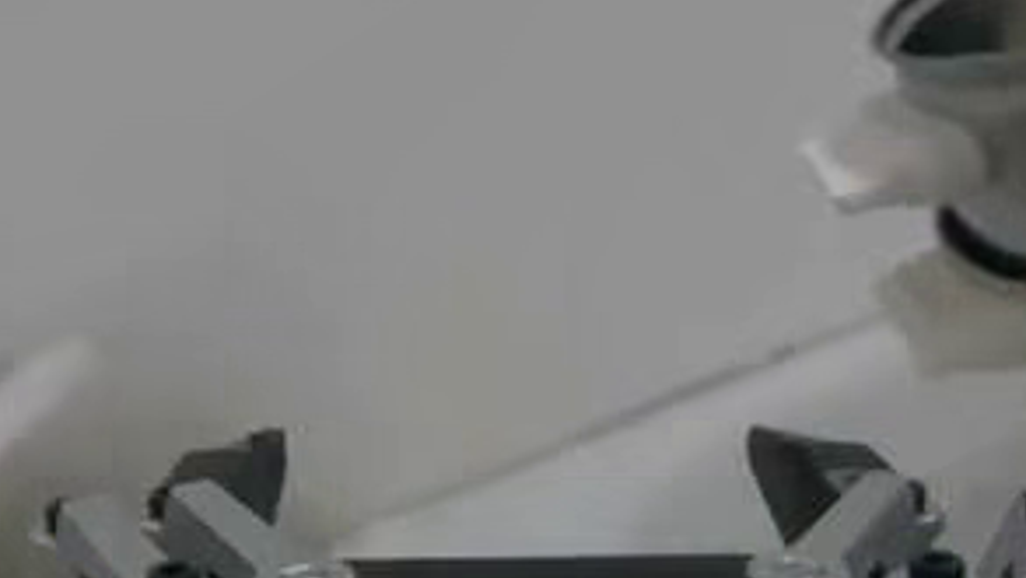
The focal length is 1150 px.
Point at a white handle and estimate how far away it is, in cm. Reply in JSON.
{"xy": [905, 155], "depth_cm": 35.2}
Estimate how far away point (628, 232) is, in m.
0.723
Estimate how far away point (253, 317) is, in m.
0.760
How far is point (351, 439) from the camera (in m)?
0.771
